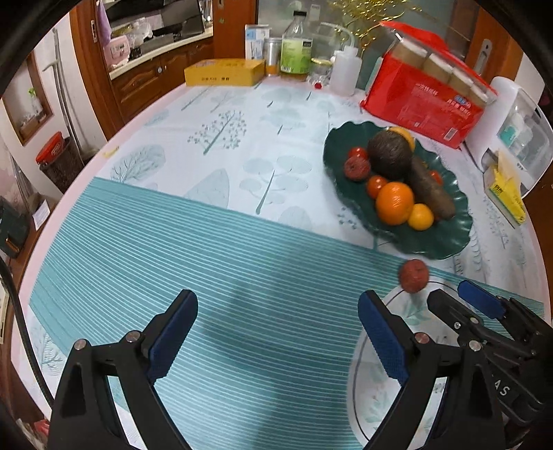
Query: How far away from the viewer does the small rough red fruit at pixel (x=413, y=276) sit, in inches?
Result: I'd estimate 6.5 inches.
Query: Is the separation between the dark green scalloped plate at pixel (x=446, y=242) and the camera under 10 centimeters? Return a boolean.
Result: False
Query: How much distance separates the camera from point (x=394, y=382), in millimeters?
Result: It's about 135 millimeters away.
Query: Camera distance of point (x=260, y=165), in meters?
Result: 0.252 meters.
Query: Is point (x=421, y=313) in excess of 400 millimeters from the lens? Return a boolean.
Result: False
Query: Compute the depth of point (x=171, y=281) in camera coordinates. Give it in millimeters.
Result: Looks like 173 millimeters.
